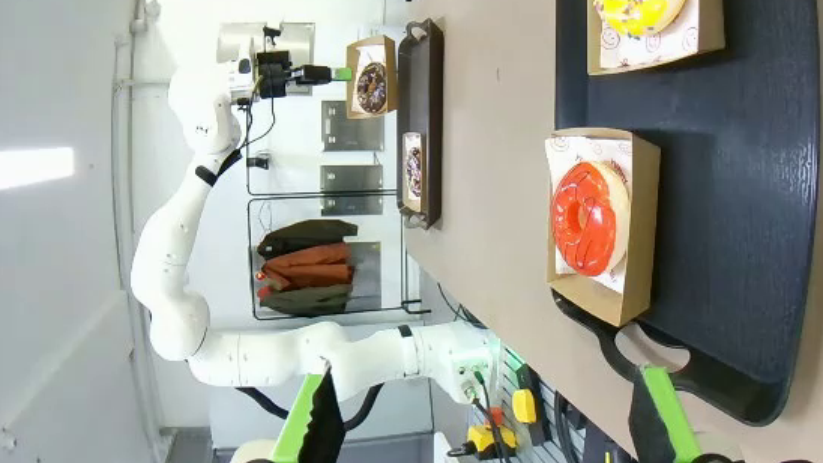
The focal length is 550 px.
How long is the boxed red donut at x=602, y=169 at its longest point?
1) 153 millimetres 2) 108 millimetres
1
